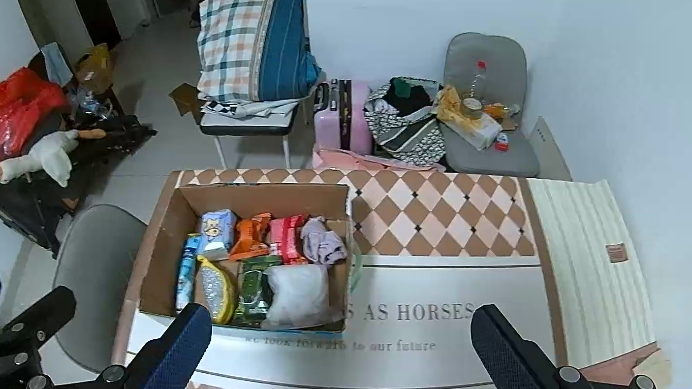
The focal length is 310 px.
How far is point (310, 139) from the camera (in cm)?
164.4
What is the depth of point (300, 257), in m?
0.518
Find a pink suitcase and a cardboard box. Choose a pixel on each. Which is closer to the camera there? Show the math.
Pink suitcase: pixel (341, 127), depth ~ 112.7 cm
Cardboard box: pixel (180, 207), depth ~ 53.3 cm
Comparison: 53.3 < 112.7
Answer: cardboard box
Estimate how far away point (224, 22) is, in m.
1.034
